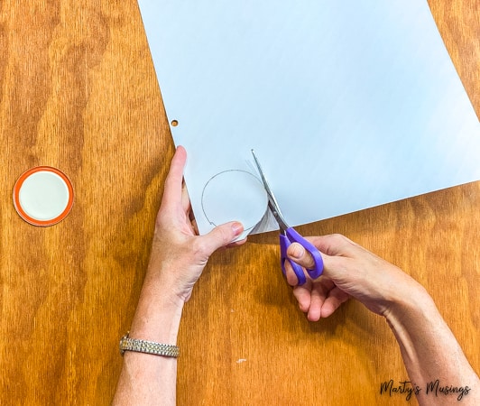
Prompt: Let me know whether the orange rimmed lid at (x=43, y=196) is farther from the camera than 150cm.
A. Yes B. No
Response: B.

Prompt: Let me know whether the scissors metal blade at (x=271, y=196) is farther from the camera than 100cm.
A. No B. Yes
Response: A.

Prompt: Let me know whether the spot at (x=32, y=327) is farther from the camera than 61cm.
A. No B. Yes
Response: B.

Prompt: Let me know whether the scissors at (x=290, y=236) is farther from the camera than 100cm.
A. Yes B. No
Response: B.

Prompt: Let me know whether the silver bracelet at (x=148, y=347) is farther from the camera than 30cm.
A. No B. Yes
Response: B.

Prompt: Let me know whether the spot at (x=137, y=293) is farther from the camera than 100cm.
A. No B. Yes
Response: A.

